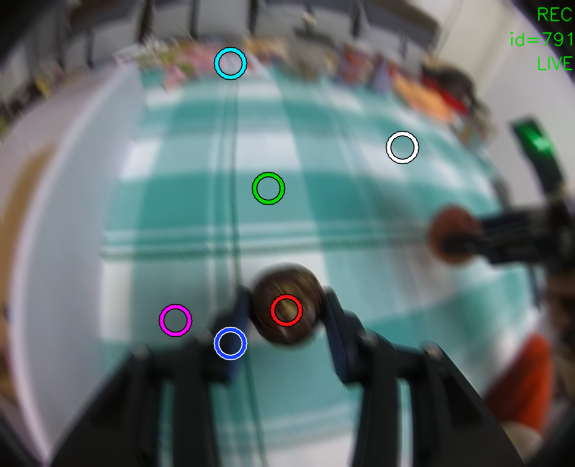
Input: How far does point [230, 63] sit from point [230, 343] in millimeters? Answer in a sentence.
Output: That's roughly 461 millimeters.
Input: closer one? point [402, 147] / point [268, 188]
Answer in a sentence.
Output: That's point [268, 188].
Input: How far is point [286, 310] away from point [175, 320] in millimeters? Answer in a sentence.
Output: It's about 110 millimeters.
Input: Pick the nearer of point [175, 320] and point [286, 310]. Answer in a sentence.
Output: Point [286, 310] is closest.
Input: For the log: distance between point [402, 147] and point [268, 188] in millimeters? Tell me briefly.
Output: About 268 millimeters apart.
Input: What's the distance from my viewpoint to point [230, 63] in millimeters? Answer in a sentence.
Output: The camera is 324 millimeters from point [230, 63].
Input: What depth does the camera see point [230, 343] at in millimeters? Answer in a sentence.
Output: Its depth is about 72 millimeters.
